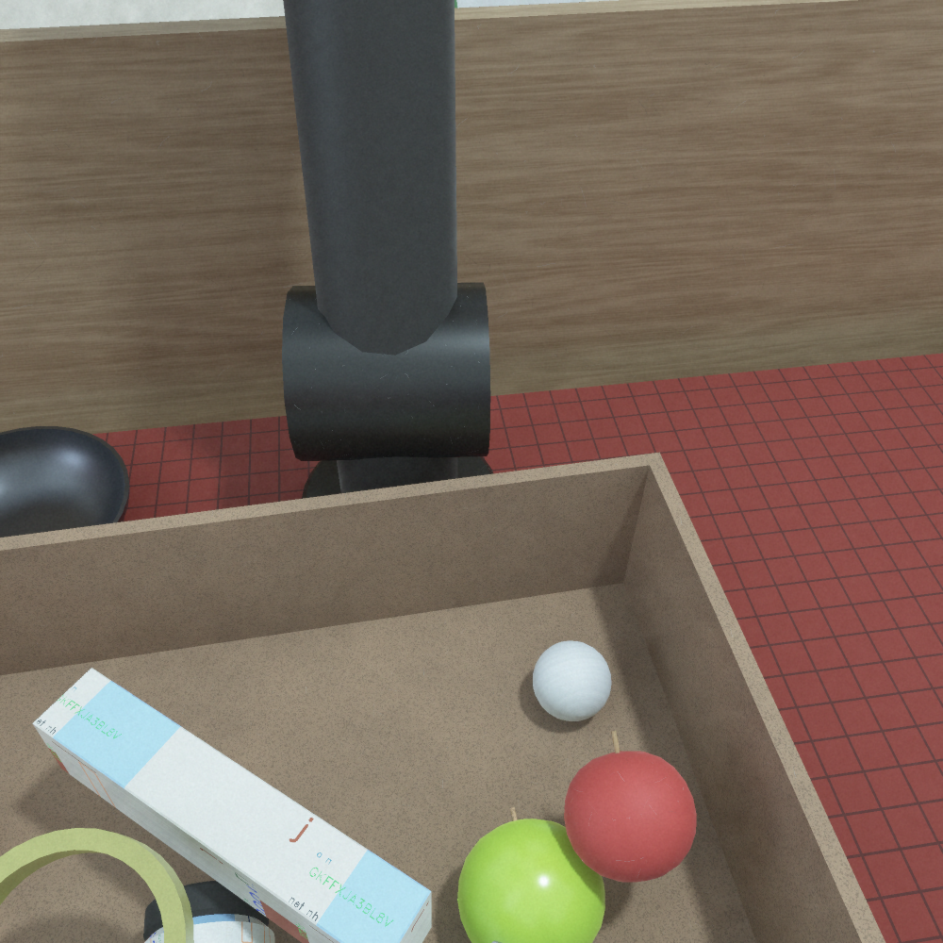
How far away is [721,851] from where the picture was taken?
48.7 cm

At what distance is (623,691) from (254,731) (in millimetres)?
227

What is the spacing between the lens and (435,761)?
1.708ft

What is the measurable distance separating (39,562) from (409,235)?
0.27m

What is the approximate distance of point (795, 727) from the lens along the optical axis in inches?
21.28

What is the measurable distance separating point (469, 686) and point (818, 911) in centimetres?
23.6

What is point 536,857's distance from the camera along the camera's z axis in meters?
0.41

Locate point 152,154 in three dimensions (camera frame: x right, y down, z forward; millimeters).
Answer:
(-213, -212, 592)

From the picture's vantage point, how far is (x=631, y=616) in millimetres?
591

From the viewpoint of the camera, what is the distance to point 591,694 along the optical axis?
1.674ft

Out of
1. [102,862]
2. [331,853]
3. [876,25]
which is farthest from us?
[876,25]

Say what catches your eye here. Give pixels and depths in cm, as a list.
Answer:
- box (230, 820): 39.0 cm

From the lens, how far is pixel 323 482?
629 millimetres

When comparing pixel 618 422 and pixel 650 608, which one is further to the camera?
pixel 618 422

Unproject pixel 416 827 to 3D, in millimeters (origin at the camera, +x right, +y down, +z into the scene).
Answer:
(-31, 198, 494)

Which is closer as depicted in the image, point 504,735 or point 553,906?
point 553,906

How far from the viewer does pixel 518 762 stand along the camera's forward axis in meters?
0.52

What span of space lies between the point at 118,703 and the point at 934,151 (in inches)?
26.91
